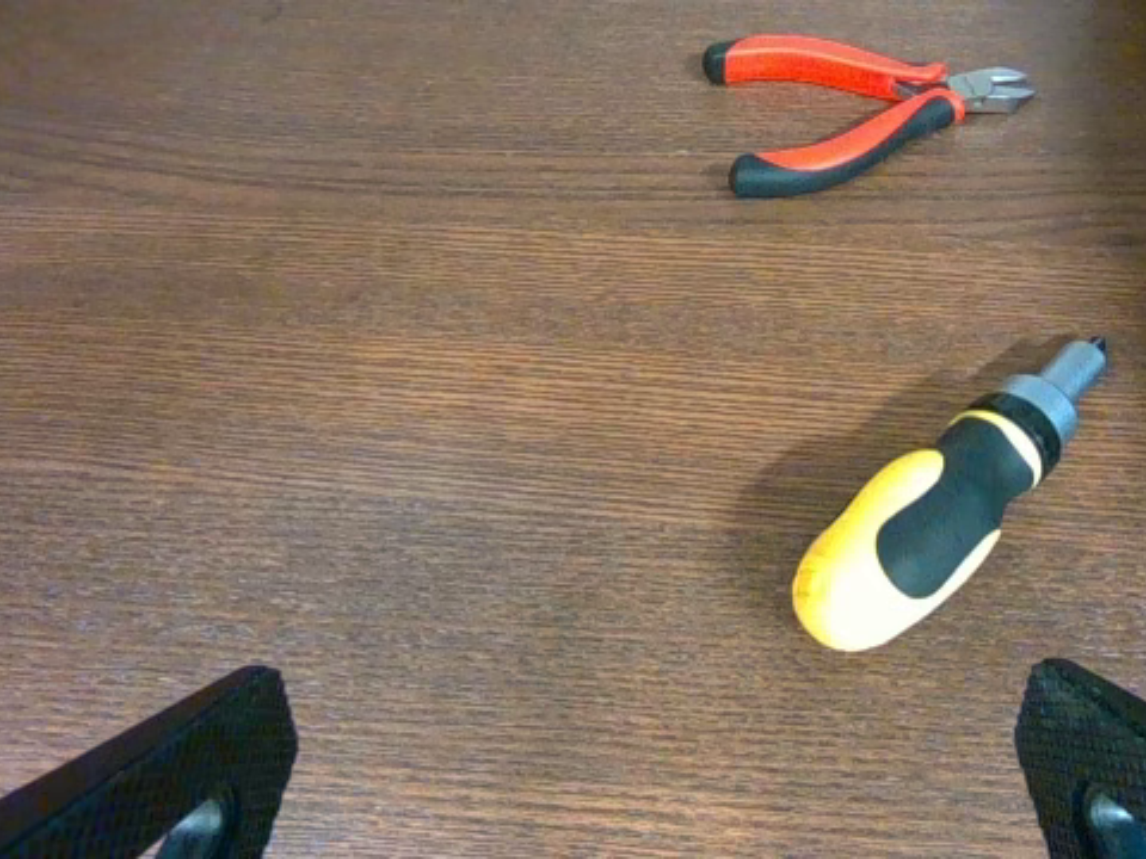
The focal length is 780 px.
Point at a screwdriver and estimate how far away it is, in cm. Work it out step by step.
Position in the image: (910, 538)
Endpoints: (922, 452), (1000, 529)
Size in pixels = sqrt((1000 - 922)^2 + (529 - 452)^2) = 110 px
True size ≈ 2.4 cm
Depth = focal length * true size / size in pixels = 780 * 2.4 / 110 = 17.0 cm
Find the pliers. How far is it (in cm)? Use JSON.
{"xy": [937, 96], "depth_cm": 25.2}
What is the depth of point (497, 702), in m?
0.18
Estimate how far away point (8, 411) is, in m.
0.22
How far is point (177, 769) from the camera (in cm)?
7.4
